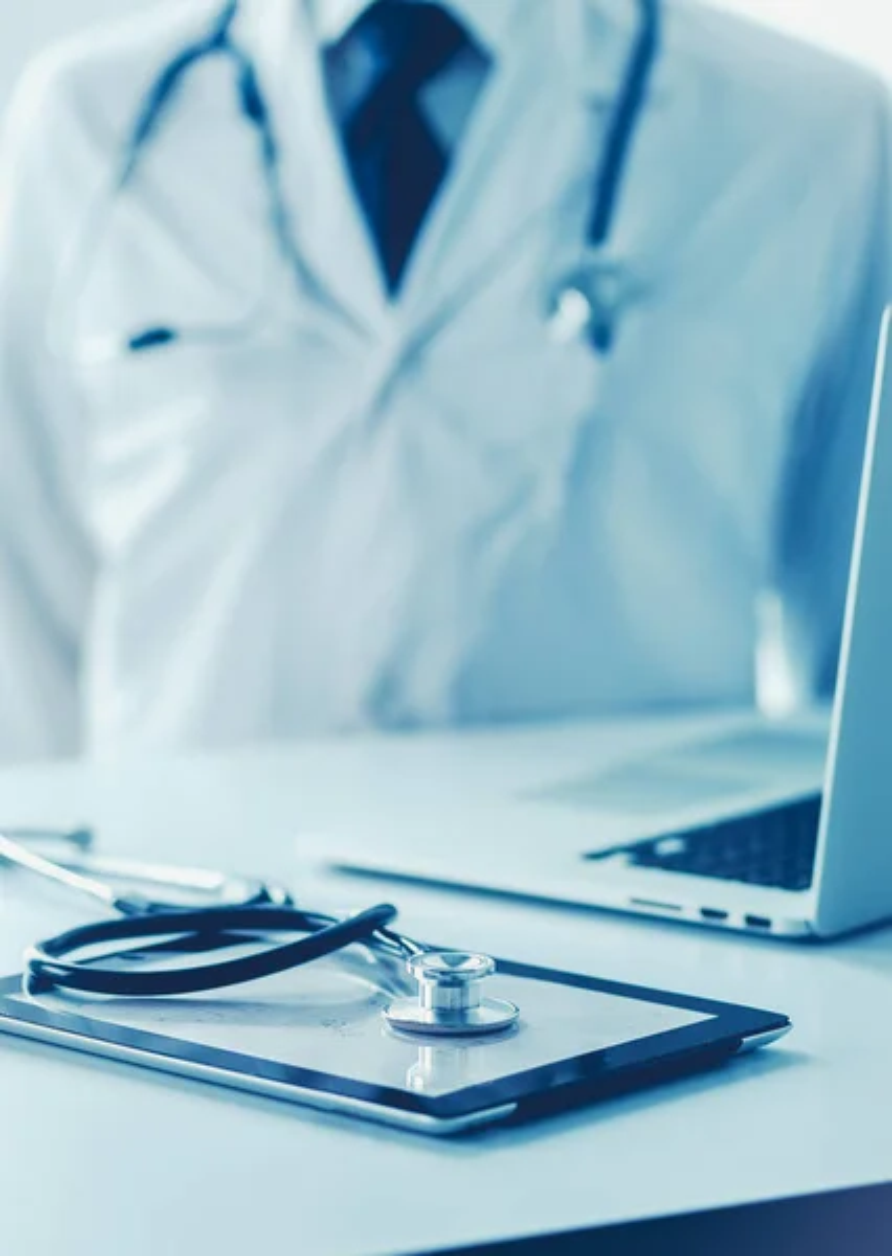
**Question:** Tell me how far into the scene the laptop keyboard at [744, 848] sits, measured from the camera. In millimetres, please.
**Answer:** Approx. 1317 mm

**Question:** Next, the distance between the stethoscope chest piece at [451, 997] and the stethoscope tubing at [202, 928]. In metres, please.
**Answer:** Approx. 0.146 m

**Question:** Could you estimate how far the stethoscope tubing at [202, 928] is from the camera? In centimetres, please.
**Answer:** Approx. 112.6 cm

